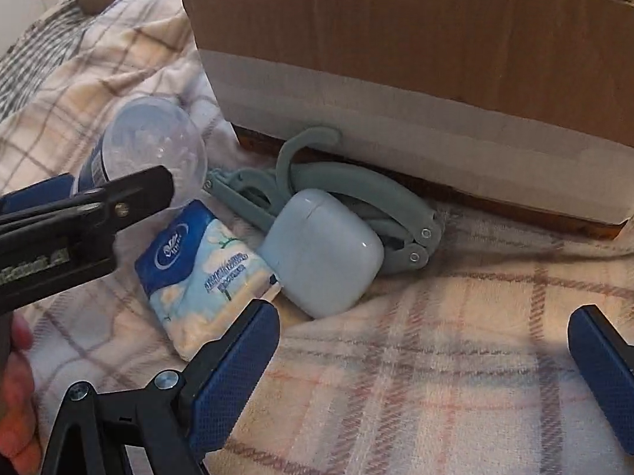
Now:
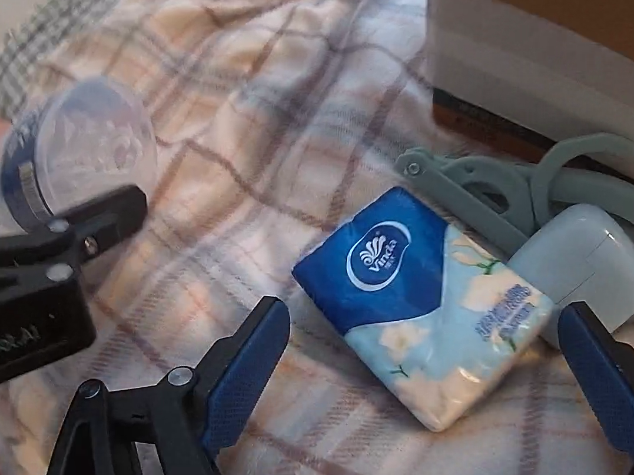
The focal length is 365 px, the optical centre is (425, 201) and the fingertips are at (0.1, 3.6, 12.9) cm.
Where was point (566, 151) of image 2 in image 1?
[289, 149]
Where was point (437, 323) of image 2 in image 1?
[187, 284]
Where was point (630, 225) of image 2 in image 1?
[358, 201]
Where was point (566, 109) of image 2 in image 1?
[286, 116]
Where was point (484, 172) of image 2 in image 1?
[250, 178]
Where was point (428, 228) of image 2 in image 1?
[200, 223]
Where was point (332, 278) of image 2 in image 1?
[148, 264]
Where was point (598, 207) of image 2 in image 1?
[322, 190]
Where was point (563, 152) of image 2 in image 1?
[287, 150]
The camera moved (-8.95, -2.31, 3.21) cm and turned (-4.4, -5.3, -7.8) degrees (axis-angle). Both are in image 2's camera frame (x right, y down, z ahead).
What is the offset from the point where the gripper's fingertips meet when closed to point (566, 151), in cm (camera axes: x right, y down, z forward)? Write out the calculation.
In image 1: (289, 149)
Lens distortion: small
With the camera's turn undone = (289, 149) rotated by (4.4, 5.3, 7.8) degrees = (334, 106)
Disparity in x = 334 - 566 = -232 px
Pixels from centre = 334 - 425 = -91 px
Depth = (focal length * move right - pixels from centre * move ahead) / disparity = (365 * (-8.95) - (-91) * 3.21) / (-232) = (-3266.75 - (-292.11)) / (-232) = -2974.64 / (-232) = 12.8 cm
Right of the camera ≈ 5.2 cm
Down from the camera ≈ -1.9 cm
Offset = (right, down, depth) - fingertips = (5.2, -1.9, 12.8) - (0.1, 3.6, 12.9) = (5.1, -5.5, -0.1) cm
Would closing now pinch that exact spot? no
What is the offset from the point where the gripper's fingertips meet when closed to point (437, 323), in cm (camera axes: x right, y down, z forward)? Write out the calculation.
In image 1: (187, 284)
Lens distortion: too large to triangulate
Depth ≈ 9.8 cm
Right of the camera = (x - centre x) * depth / focal length = (437 - 425) * 9.8 / 365 = 0.3 cm
Down from the camera = (y - centre y) * depth / focal length = (323 - 201) * 9.8 / 365 = 3.3 cm
Offset = (right, down, depth) - fingertips = (0.3, 3.3, 9.8) - (0.1, 3.6, 12.9) = (0.2, -0.3, -3.1) cm
Would closing now pinch that exact spot? maybe
